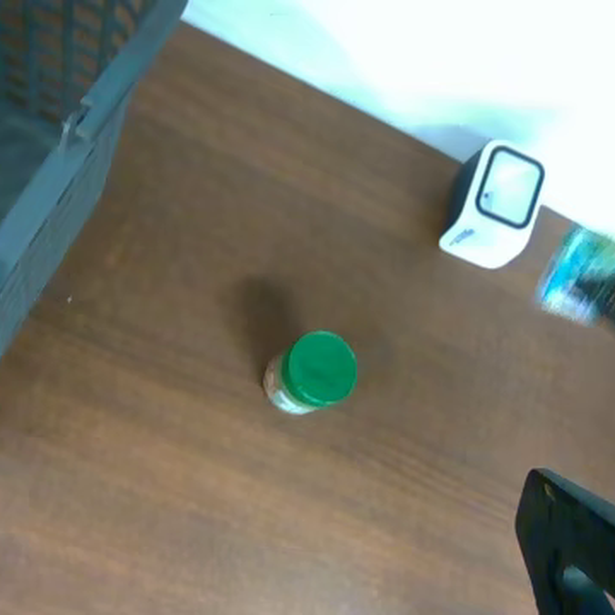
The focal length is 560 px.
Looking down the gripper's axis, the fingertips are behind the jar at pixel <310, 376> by 344 millimetres.
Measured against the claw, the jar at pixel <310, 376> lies right.
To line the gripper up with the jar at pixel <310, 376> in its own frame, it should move 52 millimetres right and 197 millimetres down.
